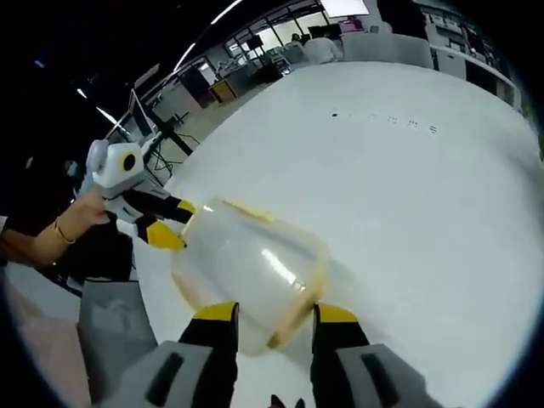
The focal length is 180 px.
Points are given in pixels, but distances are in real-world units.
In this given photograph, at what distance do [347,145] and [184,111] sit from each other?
612.0 cm

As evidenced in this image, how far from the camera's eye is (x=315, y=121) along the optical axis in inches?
13.90

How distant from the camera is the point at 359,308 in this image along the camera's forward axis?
148mm

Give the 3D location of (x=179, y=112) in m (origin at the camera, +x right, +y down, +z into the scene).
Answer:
(-2.984, -3.383, 4.423)

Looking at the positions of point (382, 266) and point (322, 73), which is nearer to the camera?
point (382, 266)

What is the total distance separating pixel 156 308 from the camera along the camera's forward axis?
0.897 feet

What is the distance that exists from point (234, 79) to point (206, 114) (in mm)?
1297

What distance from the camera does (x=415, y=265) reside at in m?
0.139

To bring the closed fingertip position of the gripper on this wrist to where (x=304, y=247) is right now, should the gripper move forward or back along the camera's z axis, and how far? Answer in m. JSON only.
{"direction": "forward", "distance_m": 0.069}

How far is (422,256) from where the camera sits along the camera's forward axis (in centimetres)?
13.9

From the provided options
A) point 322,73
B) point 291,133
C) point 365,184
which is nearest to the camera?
point 365,184

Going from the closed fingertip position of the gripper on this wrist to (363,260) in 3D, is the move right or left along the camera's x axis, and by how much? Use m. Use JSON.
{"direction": "right", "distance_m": 0.085}

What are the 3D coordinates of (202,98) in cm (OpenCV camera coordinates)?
(-228.5, -390.2, 452.2)

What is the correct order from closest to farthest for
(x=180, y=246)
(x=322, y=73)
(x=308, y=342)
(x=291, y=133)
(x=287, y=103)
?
1. (x=308, y=342)
2. (x=180, y=246)
3. (x=291, y=133)
4. (x=287, y=103)
5. (x=322, y=73)

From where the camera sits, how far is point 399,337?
4.32 inches

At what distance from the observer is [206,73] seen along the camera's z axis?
13.290ft

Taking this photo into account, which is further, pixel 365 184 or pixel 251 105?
pixel 251 105

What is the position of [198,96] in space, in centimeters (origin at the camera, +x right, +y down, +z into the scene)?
(-240.8, -393.4, 442.4)

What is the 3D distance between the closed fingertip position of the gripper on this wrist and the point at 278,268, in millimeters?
57

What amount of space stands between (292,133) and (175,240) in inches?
12.60

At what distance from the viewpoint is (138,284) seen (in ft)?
1.149

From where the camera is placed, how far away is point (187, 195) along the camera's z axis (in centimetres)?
43.4

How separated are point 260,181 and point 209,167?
0.736ft

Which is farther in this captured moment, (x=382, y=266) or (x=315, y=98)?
(x=315, y=98)

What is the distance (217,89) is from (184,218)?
4937 millimetres

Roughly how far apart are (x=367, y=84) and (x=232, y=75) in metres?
4.436

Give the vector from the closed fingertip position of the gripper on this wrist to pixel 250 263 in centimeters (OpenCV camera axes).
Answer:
(-3.6, -0.7, 6.3)
